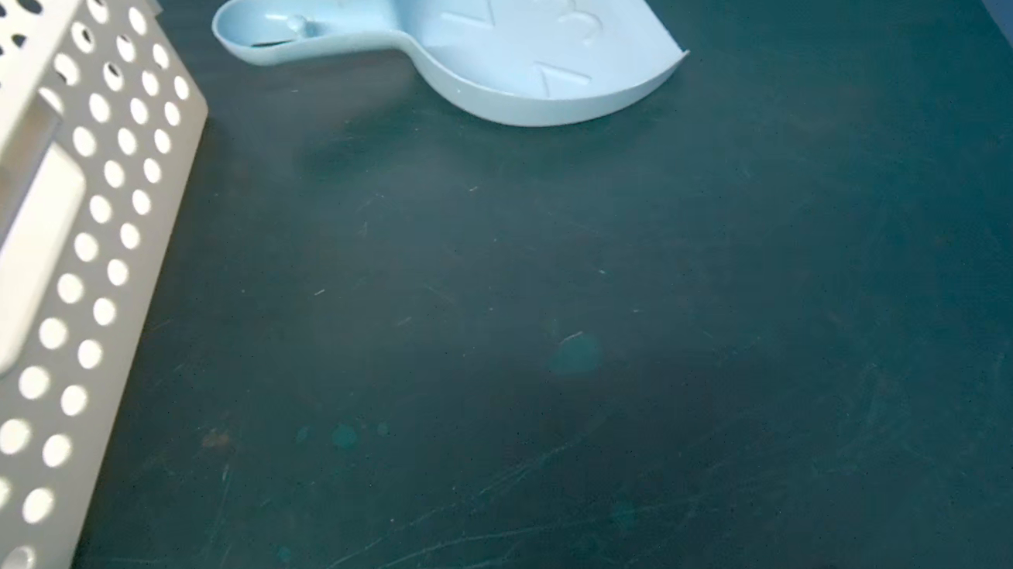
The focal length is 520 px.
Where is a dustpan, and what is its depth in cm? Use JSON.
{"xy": [544, 27], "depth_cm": 26.8}
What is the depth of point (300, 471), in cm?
18.0
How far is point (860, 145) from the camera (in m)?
0.250
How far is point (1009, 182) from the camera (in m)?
0.241
